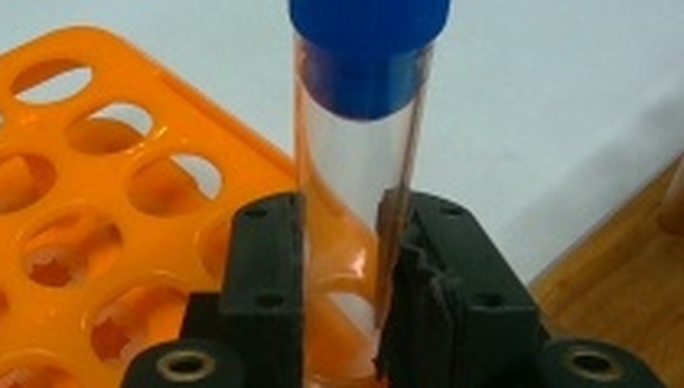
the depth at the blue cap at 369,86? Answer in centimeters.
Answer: 6.2 centimeters
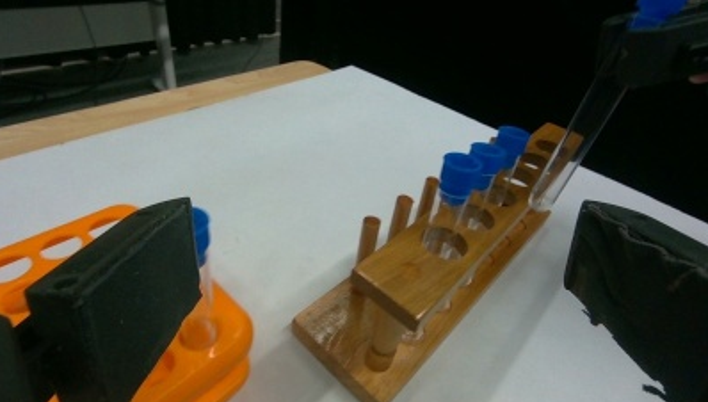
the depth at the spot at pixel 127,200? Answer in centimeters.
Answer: 29.7 centimeters
